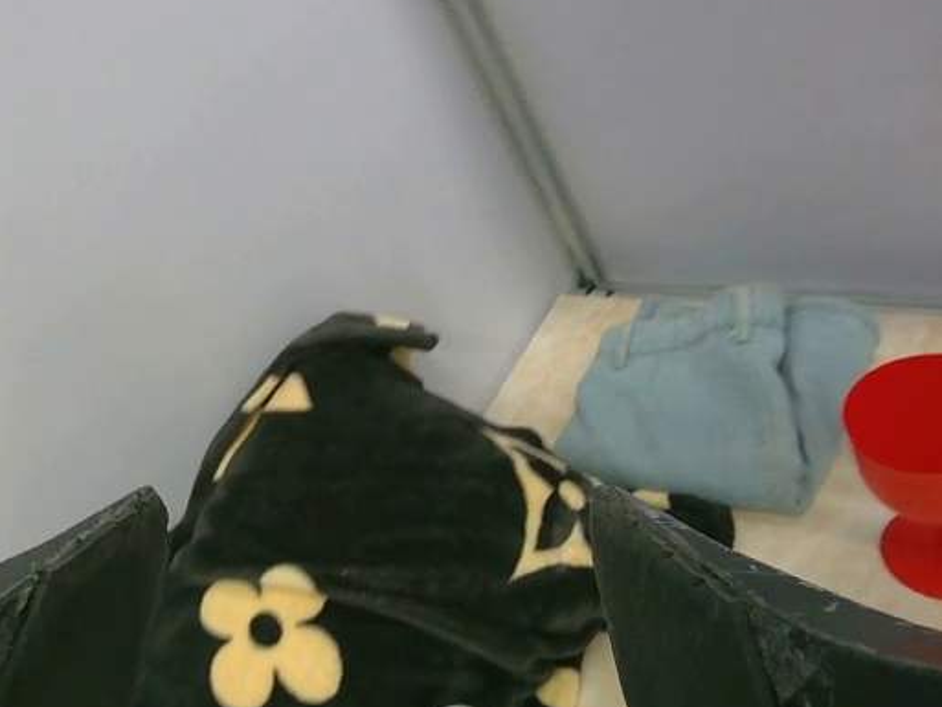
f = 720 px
The straight-line distance between the gripper tips and the red goblet at column 898, row 412 is 39 centimetres.
The axial distance from the jaws to the black flowered blanket at column 379, row 568 is 15 centimetres.
